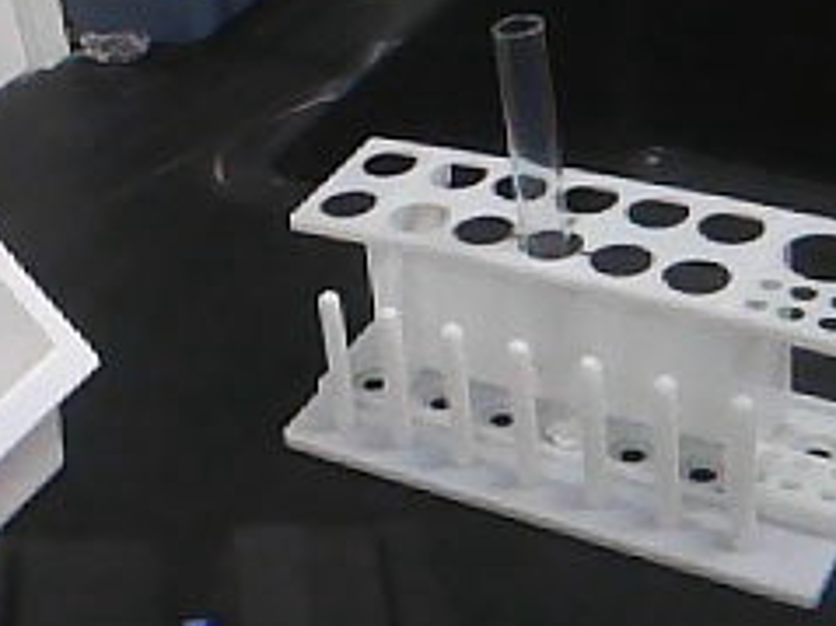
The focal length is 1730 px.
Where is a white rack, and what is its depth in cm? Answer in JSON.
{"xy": [589, 375], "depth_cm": 63.4}
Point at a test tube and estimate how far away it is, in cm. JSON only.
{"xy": [519, 40], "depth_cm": 67.1}
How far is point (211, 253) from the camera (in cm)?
86.5
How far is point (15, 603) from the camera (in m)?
0.106
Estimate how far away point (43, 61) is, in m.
1.082
